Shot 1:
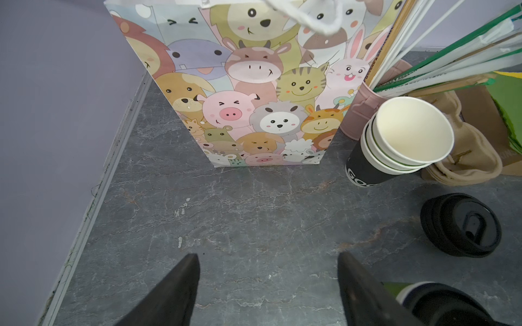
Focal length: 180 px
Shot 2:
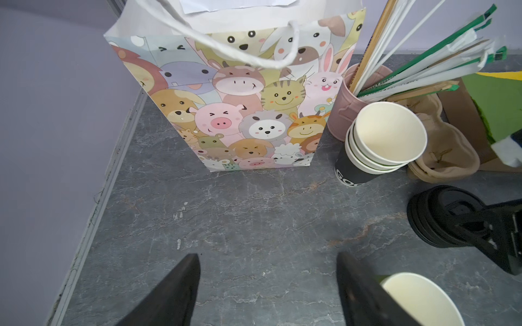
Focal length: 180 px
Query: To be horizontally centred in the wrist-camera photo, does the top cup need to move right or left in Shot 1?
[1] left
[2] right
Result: 1
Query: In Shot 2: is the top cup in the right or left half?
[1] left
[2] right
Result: 2
